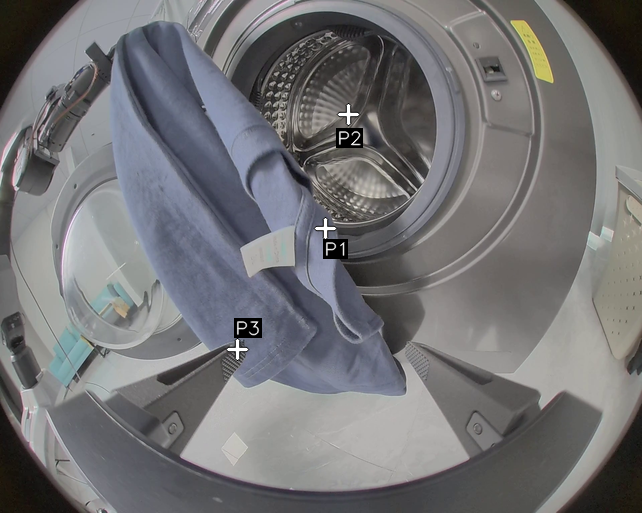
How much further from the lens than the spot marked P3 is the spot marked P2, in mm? 265 mm
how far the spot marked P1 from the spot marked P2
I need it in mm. 419 mm
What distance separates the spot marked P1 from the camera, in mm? 108 mm
